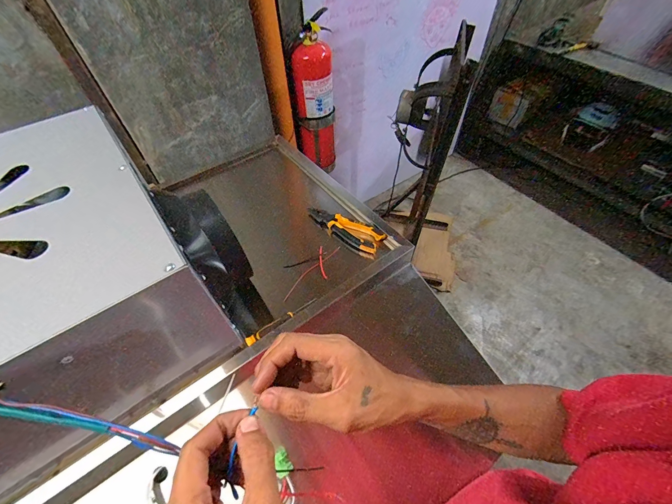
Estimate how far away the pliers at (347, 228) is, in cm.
61.4
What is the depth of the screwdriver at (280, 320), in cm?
49.3
